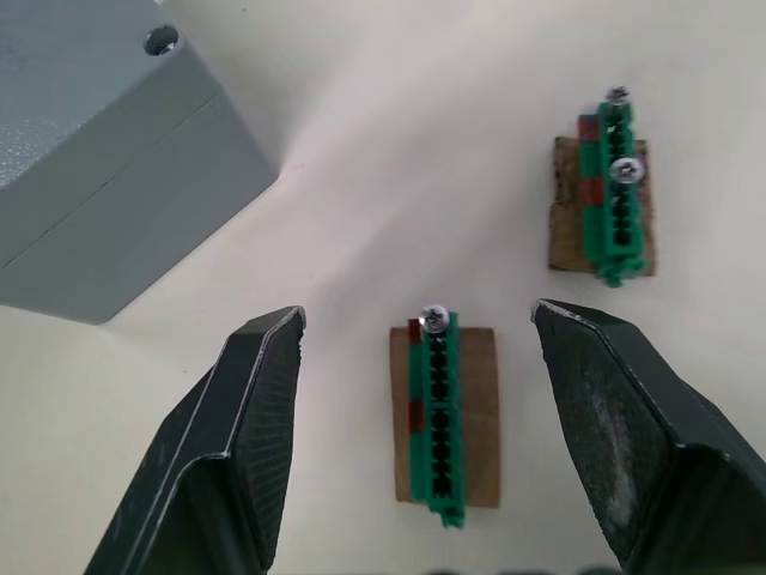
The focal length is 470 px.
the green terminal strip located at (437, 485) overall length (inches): 1.6
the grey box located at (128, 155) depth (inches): 4.1
